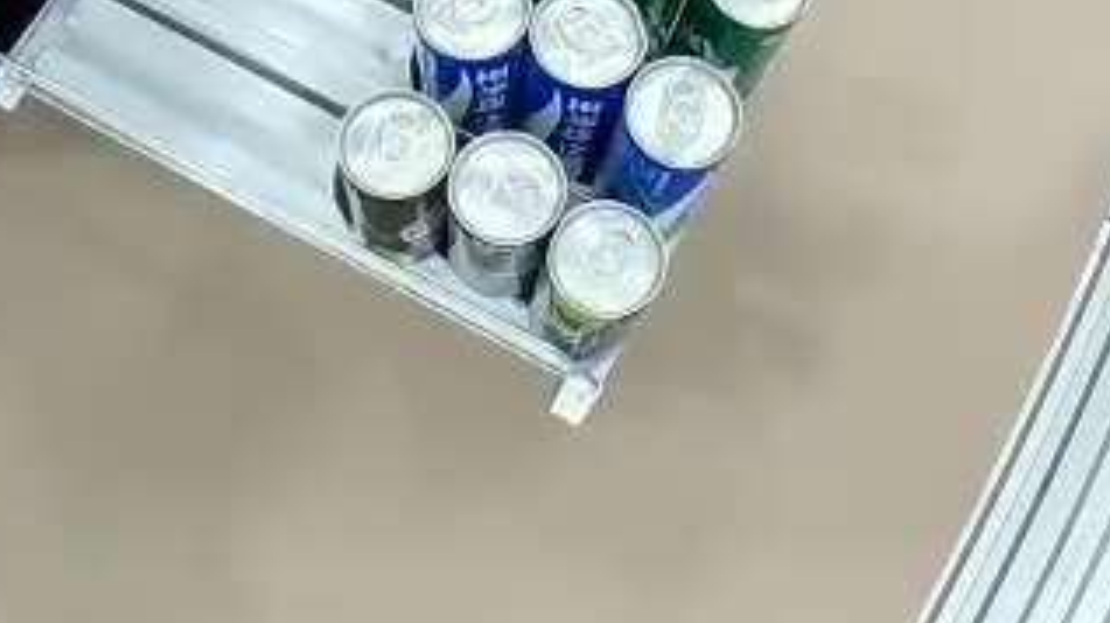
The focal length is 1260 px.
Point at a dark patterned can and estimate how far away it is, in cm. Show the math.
Location: (684, 110)
Edge pixels: (625, 110), (716, 162)
Apparent span = √((716 - 625)² + (162 - 110)²) = 105 px
Real span ≈ 4.5 cm
Distance from the camera = focal length × real span / apparent span = 1260 × 4.5 / 105 = 54.0 cm
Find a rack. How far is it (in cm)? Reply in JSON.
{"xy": [232, 12], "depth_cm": 68.9}
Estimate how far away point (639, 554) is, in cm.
63.7
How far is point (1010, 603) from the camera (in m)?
0.760
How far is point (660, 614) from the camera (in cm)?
63.1
